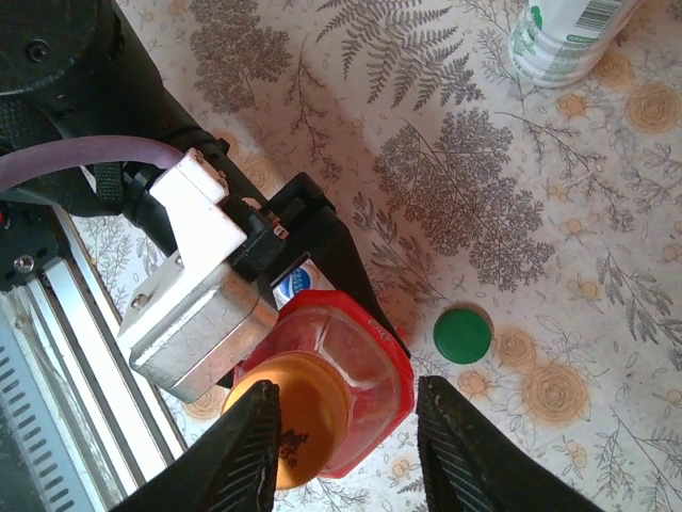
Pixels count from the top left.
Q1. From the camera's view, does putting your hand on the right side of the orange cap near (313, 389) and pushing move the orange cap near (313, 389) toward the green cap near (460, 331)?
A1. no

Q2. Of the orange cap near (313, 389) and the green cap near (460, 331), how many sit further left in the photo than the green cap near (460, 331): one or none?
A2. one

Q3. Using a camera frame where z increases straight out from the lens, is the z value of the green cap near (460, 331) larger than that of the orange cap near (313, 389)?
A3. yes

